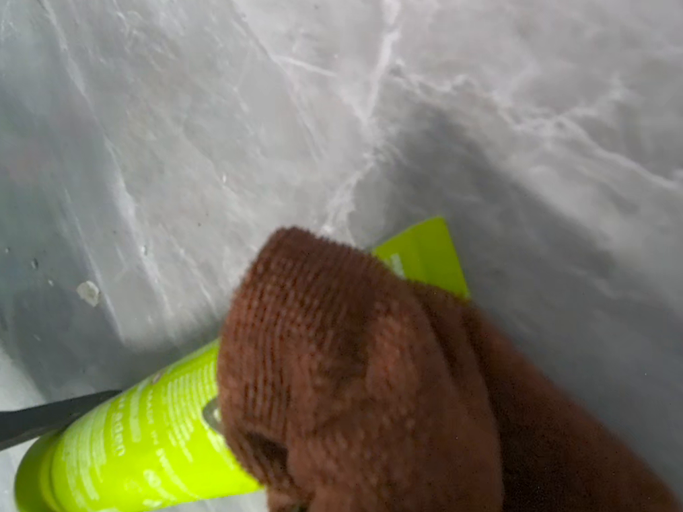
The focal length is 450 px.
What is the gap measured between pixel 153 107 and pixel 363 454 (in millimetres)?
101

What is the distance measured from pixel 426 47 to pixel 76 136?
119mm

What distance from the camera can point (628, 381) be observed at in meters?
0.077

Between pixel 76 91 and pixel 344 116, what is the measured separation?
9.9 cm

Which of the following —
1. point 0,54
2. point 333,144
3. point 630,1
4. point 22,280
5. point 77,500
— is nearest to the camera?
point 630,1

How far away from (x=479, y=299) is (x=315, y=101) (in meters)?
0.050

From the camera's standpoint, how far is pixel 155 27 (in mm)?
114

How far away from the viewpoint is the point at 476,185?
0.081 m

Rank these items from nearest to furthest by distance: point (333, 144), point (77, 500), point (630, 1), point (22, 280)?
point (630, 1) → point (333, 144) → point (77, 500) → point (22, 280)

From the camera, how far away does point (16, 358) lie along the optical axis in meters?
0.198

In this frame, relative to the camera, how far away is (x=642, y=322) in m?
0.073

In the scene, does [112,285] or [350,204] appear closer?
[350,204]

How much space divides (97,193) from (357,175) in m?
0.096

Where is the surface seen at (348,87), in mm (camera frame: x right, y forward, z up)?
(2, 90, 32)

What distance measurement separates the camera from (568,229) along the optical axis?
7.6 cm

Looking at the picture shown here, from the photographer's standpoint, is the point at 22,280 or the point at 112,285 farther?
the point at 22,280

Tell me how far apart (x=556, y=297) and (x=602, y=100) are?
0.101ft

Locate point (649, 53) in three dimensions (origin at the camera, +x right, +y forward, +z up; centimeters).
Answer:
(4.5, 6.4, 2.8)

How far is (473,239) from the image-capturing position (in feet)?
0.276

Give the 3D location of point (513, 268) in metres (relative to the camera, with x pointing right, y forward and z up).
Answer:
(0.031, 0.082, -0.002)

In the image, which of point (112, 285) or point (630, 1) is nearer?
point (630, 1)

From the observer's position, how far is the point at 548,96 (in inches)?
2.84

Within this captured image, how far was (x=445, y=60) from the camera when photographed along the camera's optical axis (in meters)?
0.079
